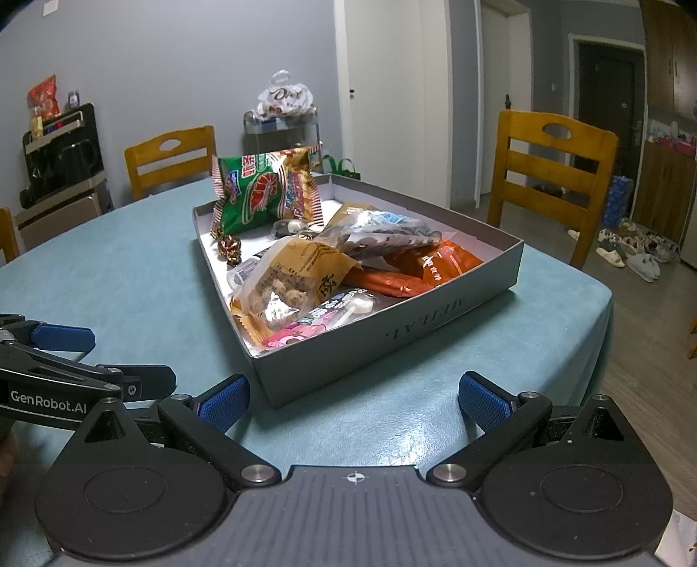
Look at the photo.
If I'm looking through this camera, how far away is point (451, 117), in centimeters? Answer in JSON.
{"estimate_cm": 202.4}
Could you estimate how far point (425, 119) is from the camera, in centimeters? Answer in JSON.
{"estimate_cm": 212.3}
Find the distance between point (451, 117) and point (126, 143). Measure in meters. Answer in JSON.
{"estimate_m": 2.080}
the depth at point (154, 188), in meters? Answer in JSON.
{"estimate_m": 1.217}
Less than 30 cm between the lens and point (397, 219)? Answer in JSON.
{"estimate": true}
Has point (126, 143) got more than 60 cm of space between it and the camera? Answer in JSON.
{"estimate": true}
